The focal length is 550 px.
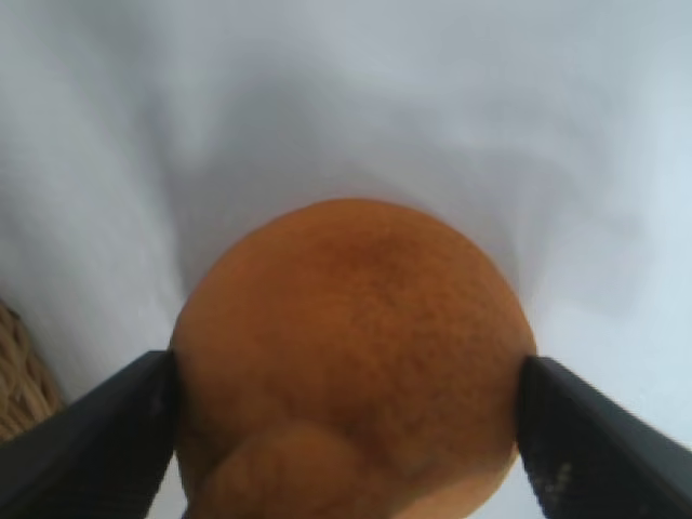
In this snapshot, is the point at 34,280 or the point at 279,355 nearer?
the point at 279,355

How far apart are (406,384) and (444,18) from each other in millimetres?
68

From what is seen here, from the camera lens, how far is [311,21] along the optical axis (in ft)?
0.352

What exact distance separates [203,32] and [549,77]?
67mm

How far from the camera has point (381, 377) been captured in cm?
10.3

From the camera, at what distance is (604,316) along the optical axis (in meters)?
0.125

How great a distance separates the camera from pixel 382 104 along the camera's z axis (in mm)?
113

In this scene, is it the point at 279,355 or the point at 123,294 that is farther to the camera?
the point at 123,294

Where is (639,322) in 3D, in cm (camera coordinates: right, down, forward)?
(6.3, 1.6, 12.3)

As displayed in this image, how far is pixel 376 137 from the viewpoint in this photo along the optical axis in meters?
0.117

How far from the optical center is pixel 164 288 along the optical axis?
143 mm

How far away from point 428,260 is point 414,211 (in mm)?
13

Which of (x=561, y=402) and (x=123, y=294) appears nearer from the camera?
(x=561, y=402)

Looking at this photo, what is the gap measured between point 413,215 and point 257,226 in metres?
0.036

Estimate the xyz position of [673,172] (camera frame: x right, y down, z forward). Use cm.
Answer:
(6.1, -1.5, 10.7)

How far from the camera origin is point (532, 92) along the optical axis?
10.7 centimetres

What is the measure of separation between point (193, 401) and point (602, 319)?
8.9 centimetres

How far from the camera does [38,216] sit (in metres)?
0.140

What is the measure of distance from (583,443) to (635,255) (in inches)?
1.69

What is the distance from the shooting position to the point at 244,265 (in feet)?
0.381

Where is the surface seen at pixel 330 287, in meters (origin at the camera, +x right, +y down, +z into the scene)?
(-0.004, 0.007, 0.110)
